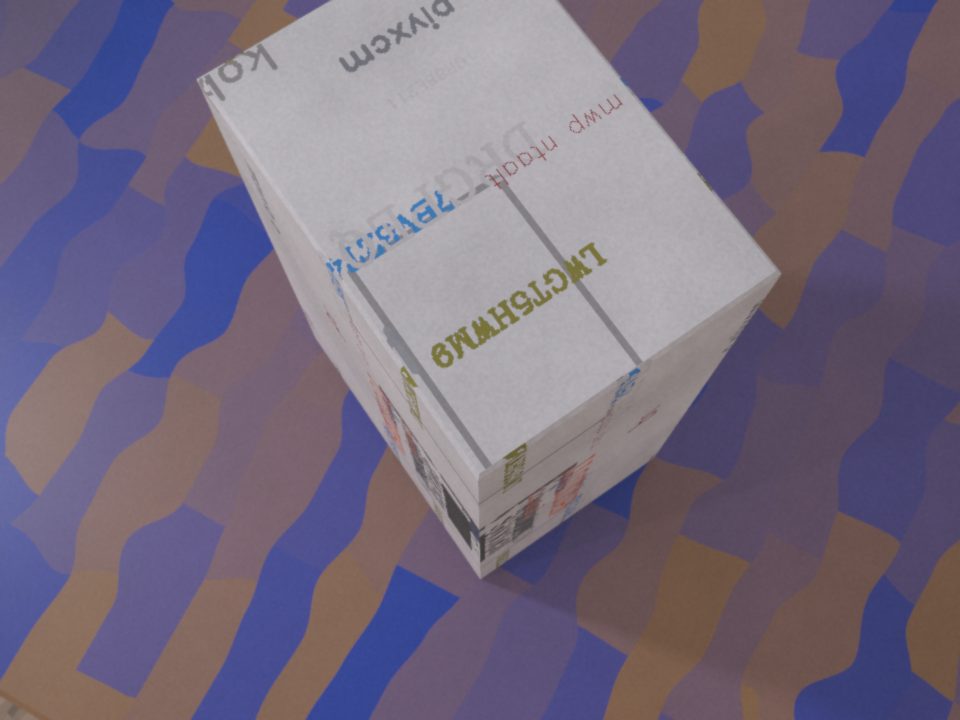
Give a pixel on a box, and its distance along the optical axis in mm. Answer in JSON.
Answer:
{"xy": [489, 248], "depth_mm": 199}

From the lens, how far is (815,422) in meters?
0.35

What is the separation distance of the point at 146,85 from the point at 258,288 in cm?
8.3

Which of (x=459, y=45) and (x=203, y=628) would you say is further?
(x=203, y=628)

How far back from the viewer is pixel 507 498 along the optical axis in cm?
22.6

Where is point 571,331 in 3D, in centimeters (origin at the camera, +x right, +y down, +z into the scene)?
(1.5, -0.5, 19.4)

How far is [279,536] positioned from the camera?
0.34m

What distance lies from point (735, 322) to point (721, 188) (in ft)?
0.56

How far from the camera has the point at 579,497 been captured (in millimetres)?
311

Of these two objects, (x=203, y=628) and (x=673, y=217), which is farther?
(x=203, y=628)

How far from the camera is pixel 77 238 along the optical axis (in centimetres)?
36.9

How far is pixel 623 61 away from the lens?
386 millimetres

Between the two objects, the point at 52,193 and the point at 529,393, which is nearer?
the point at 529,393

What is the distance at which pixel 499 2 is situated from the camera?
213mm

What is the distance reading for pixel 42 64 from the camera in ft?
1.27

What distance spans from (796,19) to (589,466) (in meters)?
0.20

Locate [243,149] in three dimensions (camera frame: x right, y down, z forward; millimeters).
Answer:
(-43, -38, 209)

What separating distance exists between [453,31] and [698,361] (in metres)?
0.08
